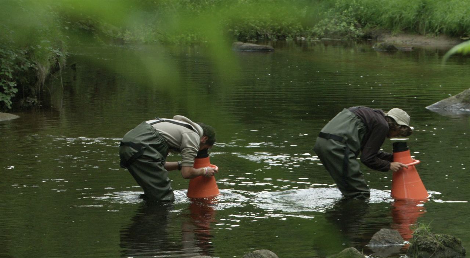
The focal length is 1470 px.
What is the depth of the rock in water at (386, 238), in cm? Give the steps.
Endpoints: (368, 242), (404, 241)
Real size ~ 31.1 cm
Apparent size = sqrt((404 - 368)**2 + (242 - 241)**2) = 36 px
Depth = focal length * real size / apparent size = 1470 * 31.1 / 36 = 1269.9 cm
